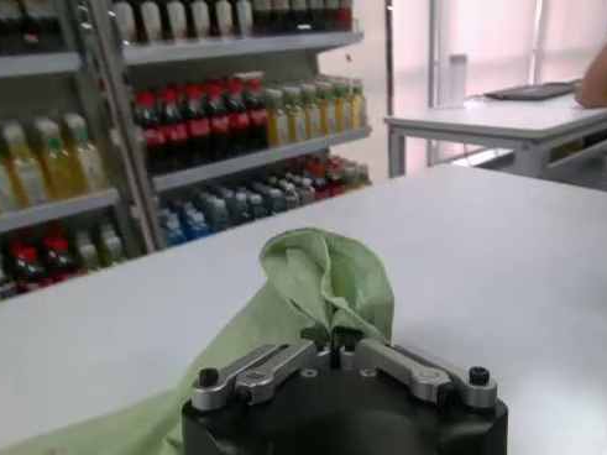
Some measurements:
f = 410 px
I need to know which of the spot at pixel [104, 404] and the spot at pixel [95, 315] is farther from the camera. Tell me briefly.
The spot at pixel [95, 315] lies farther out.

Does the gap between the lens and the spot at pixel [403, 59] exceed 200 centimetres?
Yes.

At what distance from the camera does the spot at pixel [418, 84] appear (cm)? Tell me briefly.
Depth: 271 centimetres.

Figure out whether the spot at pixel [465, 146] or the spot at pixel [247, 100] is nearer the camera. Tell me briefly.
I'd say the spot at pixel [247, 100].

